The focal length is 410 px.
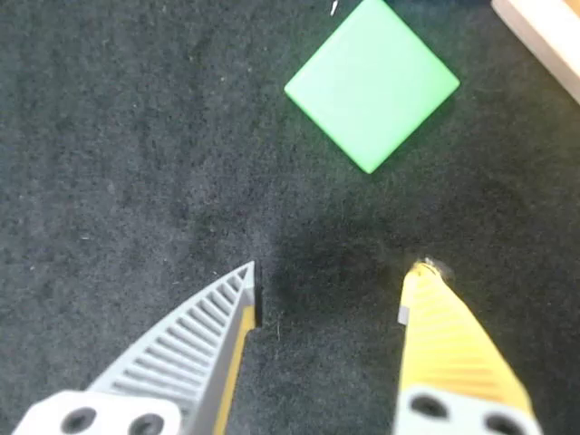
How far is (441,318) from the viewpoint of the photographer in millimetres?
100

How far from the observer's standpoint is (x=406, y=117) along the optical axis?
11.3 cm

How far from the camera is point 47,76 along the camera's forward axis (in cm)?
12.8

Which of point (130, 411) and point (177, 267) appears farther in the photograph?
point (177, 267)

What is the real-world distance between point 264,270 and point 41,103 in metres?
0.087

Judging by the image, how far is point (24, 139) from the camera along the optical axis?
13.1cm

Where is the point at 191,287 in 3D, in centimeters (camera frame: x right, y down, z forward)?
(-2.9, 2.5, 13.5)

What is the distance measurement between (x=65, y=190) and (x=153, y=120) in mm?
37

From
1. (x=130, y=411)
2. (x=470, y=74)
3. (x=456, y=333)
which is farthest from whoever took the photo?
(x=470, y=74)

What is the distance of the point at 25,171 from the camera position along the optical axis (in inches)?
5.24

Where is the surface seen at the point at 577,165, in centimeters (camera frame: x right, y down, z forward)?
(8.7, -1.4, 12.1)

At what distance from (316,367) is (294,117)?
0.266ft

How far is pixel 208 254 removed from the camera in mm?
133

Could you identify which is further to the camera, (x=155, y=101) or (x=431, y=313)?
(x=155, y=101)

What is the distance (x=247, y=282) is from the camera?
0.371 feet

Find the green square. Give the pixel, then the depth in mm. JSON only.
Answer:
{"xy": [372, 84], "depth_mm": 112}

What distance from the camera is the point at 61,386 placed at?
14.4cm

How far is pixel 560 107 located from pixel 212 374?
119mm
